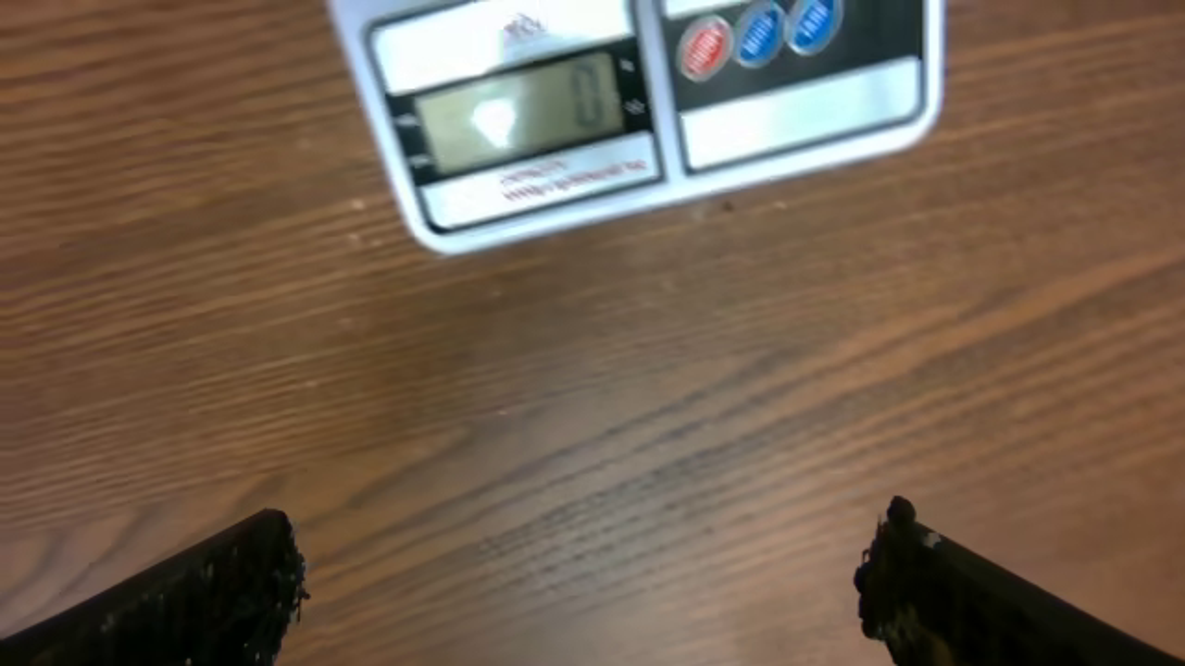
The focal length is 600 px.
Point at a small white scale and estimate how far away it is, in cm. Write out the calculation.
Position in the image: (648, 102)
Edges: (371, 127), (932, 127)
Span in pixels = 932 - 371 = 561 px
Real span ≈ 15.3 cm
Depth = focal length · real span / span in pixels = 600 · 15.3 / 561 = 16.4 cm
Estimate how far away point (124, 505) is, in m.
0.208
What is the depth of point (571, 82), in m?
0.156
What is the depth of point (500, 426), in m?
0.204
